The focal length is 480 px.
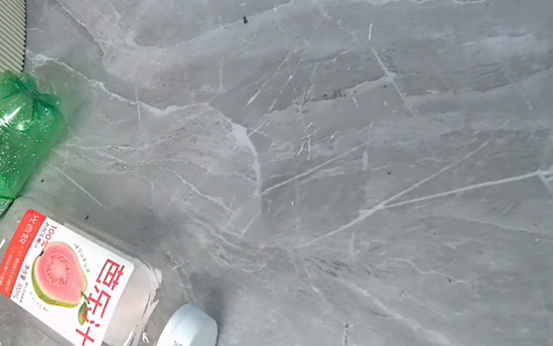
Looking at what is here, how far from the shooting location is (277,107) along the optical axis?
1.061 feet

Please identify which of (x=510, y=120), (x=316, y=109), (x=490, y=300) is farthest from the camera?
(x=316, y=109)

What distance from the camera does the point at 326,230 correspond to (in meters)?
0.290

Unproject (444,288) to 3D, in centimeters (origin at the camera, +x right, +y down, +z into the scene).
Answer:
(8.3, 5.5, 26.7)

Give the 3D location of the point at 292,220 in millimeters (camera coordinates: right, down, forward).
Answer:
(7, 26, 297)

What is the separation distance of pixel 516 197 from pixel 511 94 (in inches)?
2.20

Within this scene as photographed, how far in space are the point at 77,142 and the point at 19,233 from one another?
0.093 metres

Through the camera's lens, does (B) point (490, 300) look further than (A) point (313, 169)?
No

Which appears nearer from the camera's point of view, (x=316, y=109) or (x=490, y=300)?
(x=490, y=300)

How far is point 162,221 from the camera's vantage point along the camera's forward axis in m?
0.318

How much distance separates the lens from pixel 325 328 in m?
0.274

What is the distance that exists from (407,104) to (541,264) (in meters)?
0.104

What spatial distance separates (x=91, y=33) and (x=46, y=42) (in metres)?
0.050

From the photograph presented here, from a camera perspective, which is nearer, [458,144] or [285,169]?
[458,144]

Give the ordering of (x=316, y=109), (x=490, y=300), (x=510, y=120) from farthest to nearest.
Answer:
(x=316, y=109) > (x=510, y=120) > (x=490, y=300)

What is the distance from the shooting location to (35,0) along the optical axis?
42.5cm

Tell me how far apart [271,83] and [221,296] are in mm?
137

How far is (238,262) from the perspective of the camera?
297mm

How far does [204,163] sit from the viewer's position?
0.324 m

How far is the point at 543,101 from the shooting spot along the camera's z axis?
0.284m

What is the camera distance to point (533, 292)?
25.8 cm

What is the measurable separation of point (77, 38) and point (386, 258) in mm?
302

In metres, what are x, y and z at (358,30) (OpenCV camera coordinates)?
(0.051, -0.089, 0.326)
